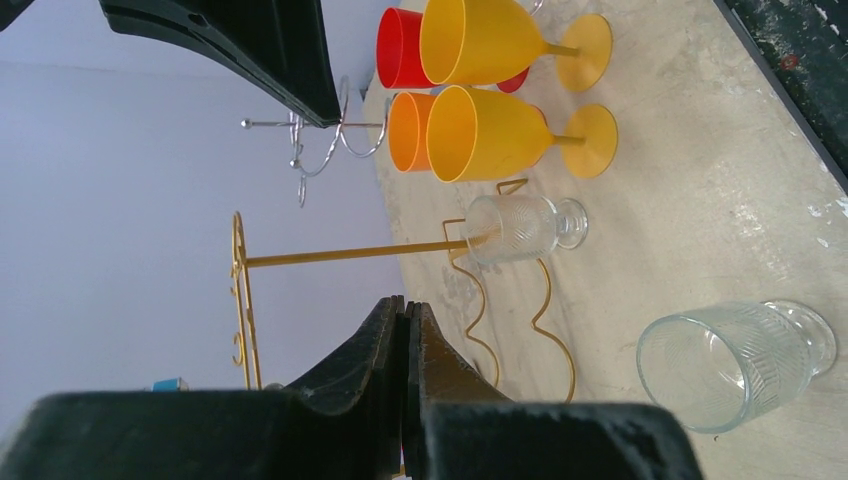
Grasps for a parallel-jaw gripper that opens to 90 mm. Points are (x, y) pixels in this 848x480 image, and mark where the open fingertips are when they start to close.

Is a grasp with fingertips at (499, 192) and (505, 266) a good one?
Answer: Yes

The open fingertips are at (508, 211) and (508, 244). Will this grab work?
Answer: No

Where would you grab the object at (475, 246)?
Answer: [[505, 185], [511, 270]]

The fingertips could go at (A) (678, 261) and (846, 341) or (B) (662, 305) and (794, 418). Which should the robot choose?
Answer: B

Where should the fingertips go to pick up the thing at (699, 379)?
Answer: [[678, 295], [762, 442]]

